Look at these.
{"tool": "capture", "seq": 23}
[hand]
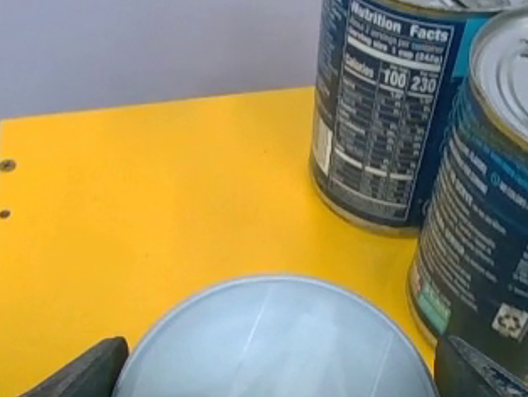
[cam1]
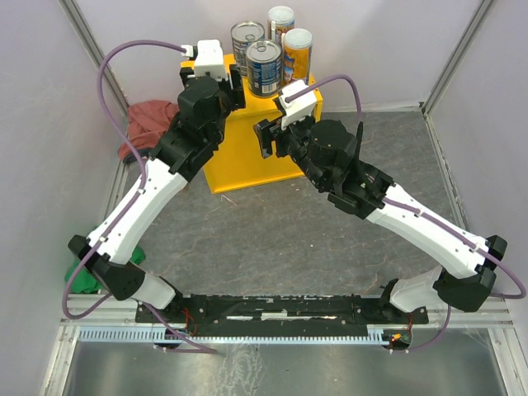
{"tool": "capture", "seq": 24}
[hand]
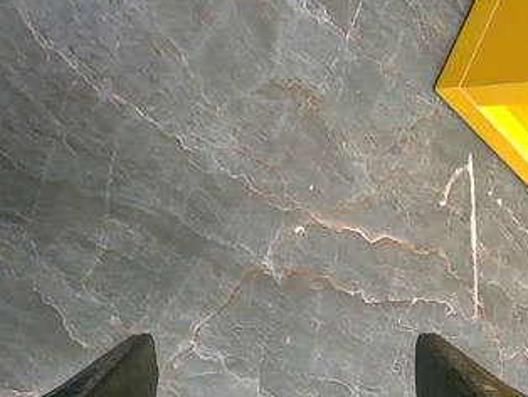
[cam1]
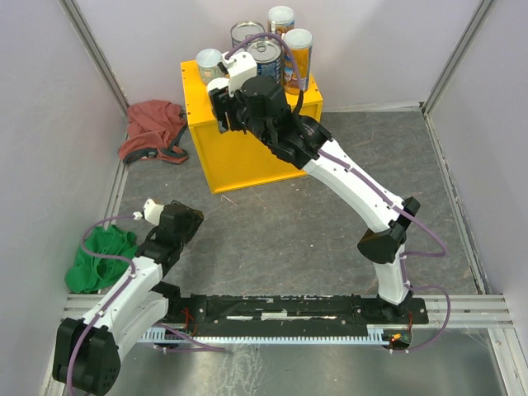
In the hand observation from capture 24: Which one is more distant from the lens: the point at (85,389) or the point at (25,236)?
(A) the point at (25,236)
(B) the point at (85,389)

A

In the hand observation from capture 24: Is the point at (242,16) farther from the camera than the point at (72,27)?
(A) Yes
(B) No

A

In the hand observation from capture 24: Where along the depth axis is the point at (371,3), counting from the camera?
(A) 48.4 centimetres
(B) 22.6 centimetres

B

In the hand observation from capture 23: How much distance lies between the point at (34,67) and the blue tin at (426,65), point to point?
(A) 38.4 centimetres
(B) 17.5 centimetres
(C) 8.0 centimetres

A

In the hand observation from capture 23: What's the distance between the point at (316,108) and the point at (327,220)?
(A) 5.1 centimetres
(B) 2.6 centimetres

A

